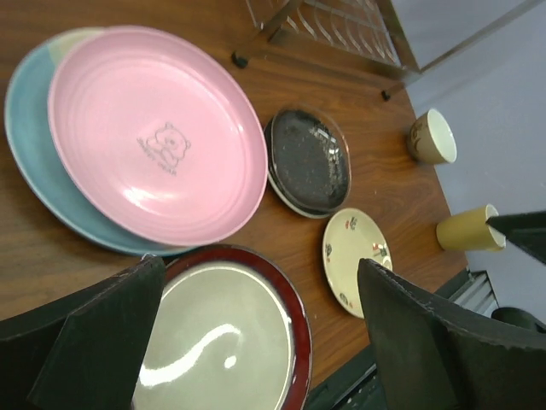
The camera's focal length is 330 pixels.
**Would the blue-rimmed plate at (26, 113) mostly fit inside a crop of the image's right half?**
no

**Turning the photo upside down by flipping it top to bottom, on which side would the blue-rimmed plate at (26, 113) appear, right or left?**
left

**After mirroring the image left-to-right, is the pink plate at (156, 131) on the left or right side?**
right

